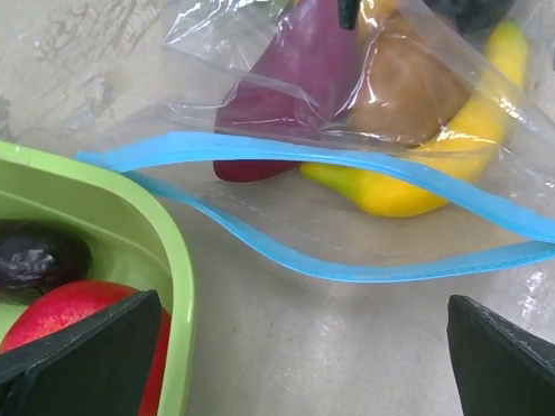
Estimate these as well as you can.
With sorted(objs, key=lambda o: o.x), would the red apple @ (76, 299) appear before or after a detection at the image's centre column?
before

If the red apple @ (76, 299) were exchanged with the yellow banana @ (472, 135), would the red apple @ (76, 299) have to travel rightward in the camera's view?
yes

If the purple eggplant @ (0, 260) were moved to the other side of the yellow banana @ (472, 135), which way would it travel in the picture, right or left?
right

If you push the purple eggplant @ (0, 260) toward the centre of the photo, on which side of it are you, right or left?
left

